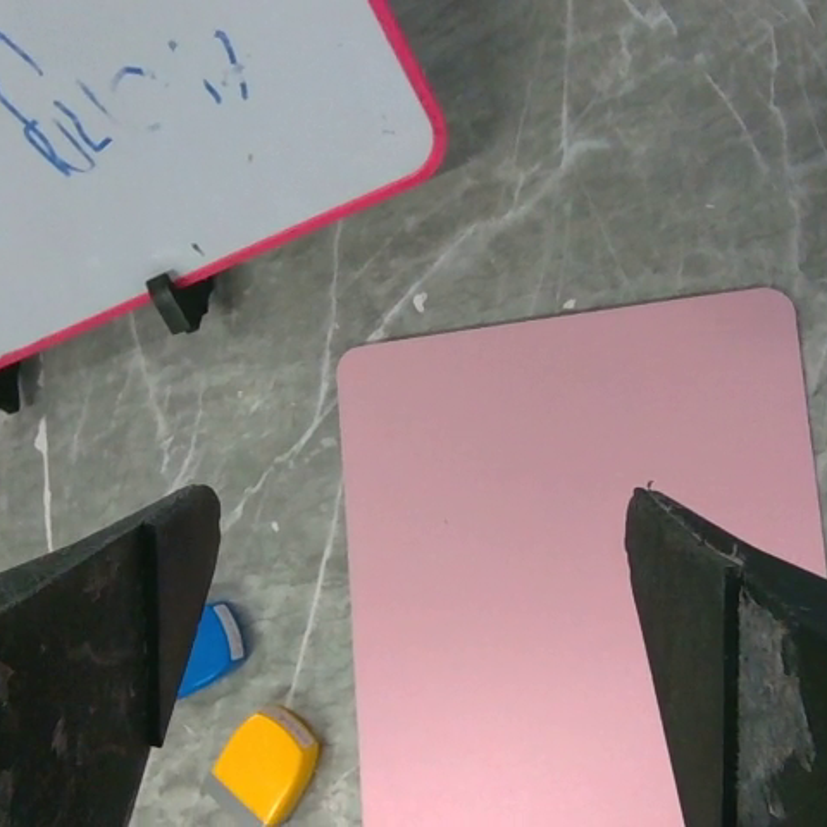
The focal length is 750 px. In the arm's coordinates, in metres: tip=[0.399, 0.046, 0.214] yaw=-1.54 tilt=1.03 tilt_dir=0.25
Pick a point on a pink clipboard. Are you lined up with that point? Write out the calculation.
Pink clipboard: at (509, 421)
Going straight down, the gripper lands at: (596, 503)
Gap right in the picture: about -0.041 m
Gap up in the picture: about 0.038 m
Picture right, in the arm's axes = (cos(yaw), sin(yaw)) = (cos(-1.54), sin(-1.54)) = (0.031, -1.000)
Picture up, in the arm's axes = (-sin(yaw), cos(yaw)) = (1.000, 0.031)
Move = gap right * picture right + gap up * picture up = -0.041 * (0.031, -1.000) + 0.038 * (1.000, 0.031) = (0.037, 0.042) m
Target = tip + move = (0.399, 0.046) + (0.037, 0.042) = (0.436, 0.088) m
Length of the move = sqrt(0.037^2 + 0.042^2) = 0.056 m
Lined up (within 0.02 m)? 0.056 >= 0.02, so no
